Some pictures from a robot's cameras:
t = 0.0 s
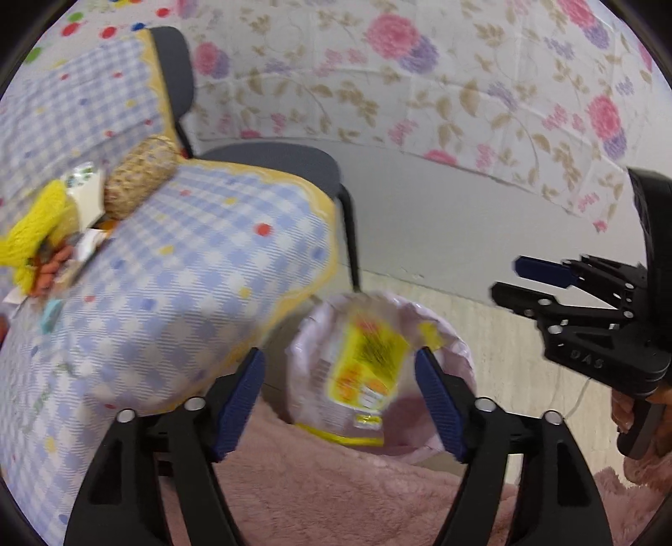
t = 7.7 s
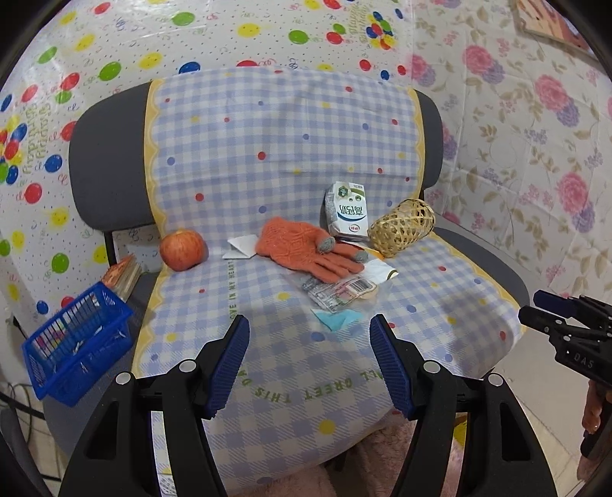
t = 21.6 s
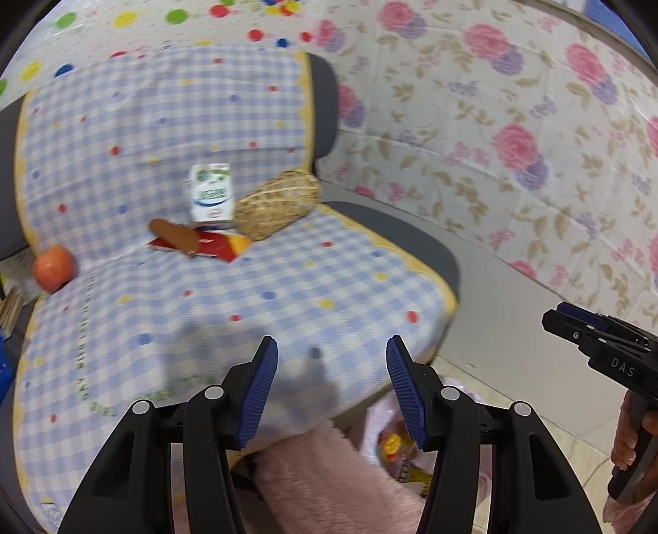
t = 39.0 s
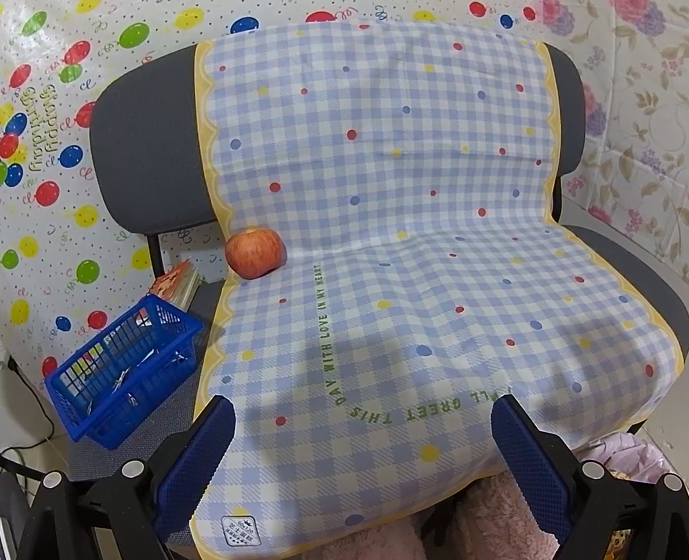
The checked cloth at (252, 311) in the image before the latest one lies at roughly 0.245 metres from the camera.
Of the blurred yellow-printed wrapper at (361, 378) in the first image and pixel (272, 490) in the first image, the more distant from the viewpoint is the blurred yellow-printed wrapper at (361, 378) in the first image.
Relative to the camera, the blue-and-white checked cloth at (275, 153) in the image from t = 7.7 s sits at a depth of 0.375 metres.
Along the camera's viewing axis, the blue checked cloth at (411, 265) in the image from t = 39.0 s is 0.427 metres out.
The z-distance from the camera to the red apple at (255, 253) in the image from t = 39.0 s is 0.427 metres.
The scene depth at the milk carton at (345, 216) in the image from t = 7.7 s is 0.416 metres.
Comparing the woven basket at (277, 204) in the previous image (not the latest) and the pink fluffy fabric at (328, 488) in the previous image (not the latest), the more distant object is the woven basket.
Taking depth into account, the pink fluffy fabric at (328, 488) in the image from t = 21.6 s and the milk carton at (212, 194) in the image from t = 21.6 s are 0.420 metres apart.
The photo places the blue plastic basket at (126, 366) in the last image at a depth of 0.307 metres.
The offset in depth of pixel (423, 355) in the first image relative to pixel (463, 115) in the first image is -0.295 metres.
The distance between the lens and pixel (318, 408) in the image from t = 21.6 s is 0.200 metres.
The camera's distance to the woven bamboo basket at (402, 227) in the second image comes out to 0.376 metres.
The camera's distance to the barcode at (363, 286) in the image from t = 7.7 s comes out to 0.290 metres.
